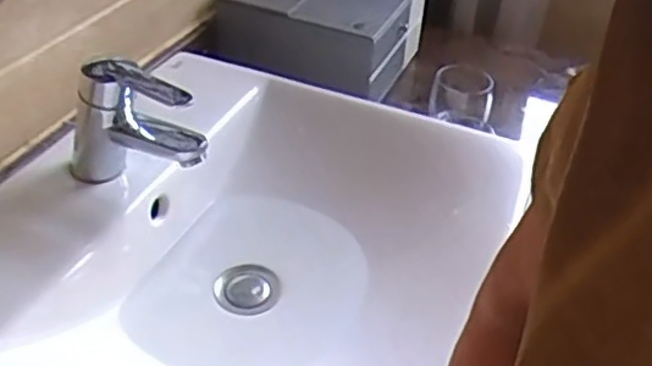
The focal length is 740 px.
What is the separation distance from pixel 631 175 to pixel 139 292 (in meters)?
0.480

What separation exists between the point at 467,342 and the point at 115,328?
315 millimetres

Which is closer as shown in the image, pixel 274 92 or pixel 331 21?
pixel 274 92

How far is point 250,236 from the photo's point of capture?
0.690 metres

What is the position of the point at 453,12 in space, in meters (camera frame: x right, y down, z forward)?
(0.195, -0.260, 1.110)

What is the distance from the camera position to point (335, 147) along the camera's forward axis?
72.8 centimetres

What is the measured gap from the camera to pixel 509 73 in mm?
1007

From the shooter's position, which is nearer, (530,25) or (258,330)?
(258,330)

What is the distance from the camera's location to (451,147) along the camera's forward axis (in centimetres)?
72.0

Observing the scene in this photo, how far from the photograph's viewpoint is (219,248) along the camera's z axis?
682mm

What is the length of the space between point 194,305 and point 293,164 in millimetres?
168

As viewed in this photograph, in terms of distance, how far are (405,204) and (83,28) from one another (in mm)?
346

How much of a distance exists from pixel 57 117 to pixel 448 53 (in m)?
0.582

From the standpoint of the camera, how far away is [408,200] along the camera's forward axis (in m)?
0.704

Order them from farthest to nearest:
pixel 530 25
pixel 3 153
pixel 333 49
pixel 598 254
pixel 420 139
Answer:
1. pixel 530 25
2. pixel 333 49
3. pixel 420 139
4. pixel 3 153
5. pixel 598 254

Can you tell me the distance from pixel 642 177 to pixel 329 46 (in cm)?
63.5

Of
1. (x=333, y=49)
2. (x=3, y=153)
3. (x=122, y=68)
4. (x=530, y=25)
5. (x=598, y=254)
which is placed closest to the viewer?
(x=598, y=254)

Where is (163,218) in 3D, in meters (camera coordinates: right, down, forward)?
(-0.143, 0.031, 0.658)

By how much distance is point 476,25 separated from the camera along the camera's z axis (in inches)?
43.66

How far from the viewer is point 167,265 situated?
0.650 metres

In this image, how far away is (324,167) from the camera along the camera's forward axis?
72.2cm

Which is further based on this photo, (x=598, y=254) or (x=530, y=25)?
(x=530, y=25)

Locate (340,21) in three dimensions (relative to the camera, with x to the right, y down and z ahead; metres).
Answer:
(0.016, -0.186, 0.842)
